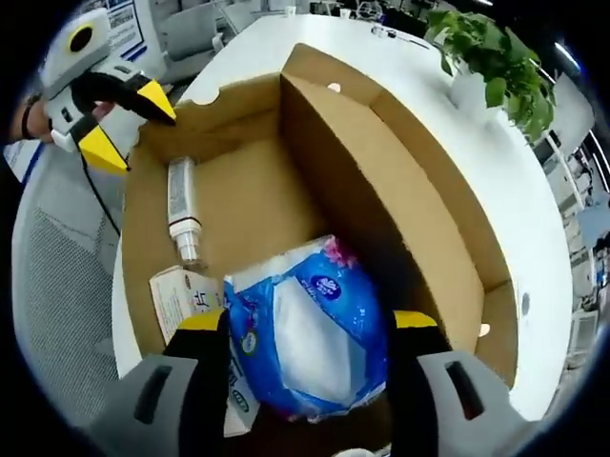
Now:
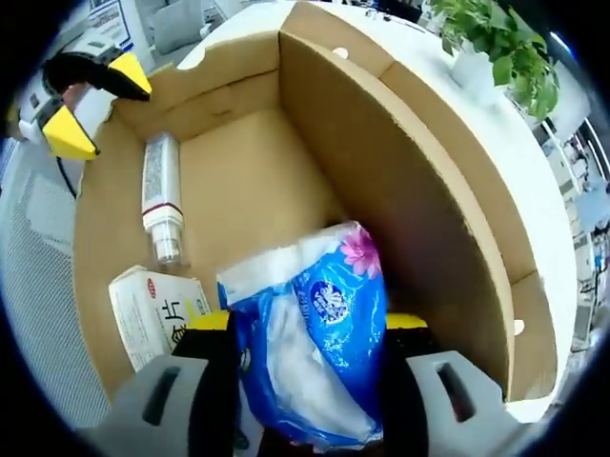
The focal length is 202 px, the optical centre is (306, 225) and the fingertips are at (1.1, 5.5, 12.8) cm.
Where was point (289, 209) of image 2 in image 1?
[286, 224]
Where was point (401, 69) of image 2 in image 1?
[389, 99]
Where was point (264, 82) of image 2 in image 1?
[268, 115]
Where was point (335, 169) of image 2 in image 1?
[322, 193]
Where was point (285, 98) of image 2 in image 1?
[285, 129]
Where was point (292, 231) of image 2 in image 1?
[288, 242]
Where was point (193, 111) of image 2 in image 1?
[209, 140]
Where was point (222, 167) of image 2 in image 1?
[233, 188]
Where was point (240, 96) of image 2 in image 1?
[248, 127]
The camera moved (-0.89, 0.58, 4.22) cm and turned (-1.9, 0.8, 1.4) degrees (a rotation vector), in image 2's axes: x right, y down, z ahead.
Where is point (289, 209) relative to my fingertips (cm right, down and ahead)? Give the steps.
Same point in image 1: (286, 224)
Lens distortion: small
With the camera's turn undone = (286, 224) rotated by (1.9, -0.8, -1.4) degrees = (283, 218)
Parallax in y = 218 - 209 = 9 px, too small to triangulate
Depth ~ 14.6 cm
Right of the camera = (x - centre x) * depth / focal length = (289 - 306) * 14.6 / 202 = -1.2 cm
Down from the camera = (y - centre y) * depth / focal length = (209 - 225) * 14.6 / 202 = -1.2 cm
Offset = (right, down, depth) - fingertips = (-1.2, -1.2, 14.6) - (1.1, 5.5, 12.8) = (-2.3, -6.7, 1.8) cm
Would the fingertips close on that exact spot? no
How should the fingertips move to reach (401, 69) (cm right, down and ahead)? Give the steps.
Same point in image 1: (389, 99)
Lens distortion: too large to triangulate
Depth ~ 16.5 cm
Right of the camera ~ 11.4 cm
Down from the camera ~ -18.5 cm
Offset = (right, down, depth) - fingertips = (11.4, -18.5, 16.5) - (1.1, 5.5, 12.8) = (10.3, -24.0, 3.7) cm
Would the fingertips close on that exact spot? no
